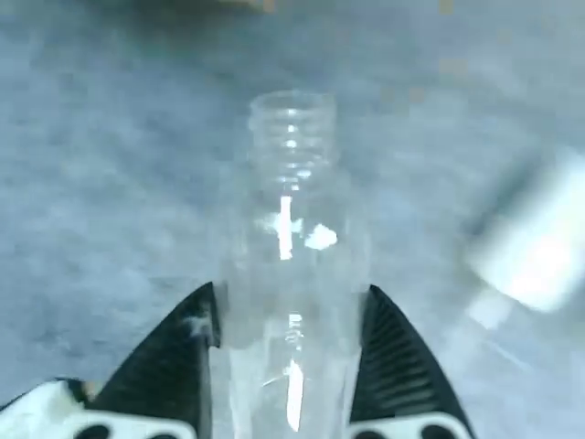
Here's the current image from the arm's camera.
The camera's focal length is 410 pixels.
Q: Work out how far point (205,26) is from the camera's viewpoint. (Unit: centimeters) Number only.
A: 10.5
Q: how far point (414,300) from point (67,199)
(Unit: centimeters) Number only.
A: 12.2
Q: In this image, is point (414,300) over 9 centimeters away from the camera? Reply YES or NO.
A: YES
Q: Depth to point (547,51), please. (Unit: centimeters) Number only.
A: 9.9
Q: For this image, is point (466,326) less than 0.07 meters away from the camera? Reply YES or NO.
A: NO
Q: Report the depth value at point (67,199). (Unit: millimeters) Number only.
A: 137
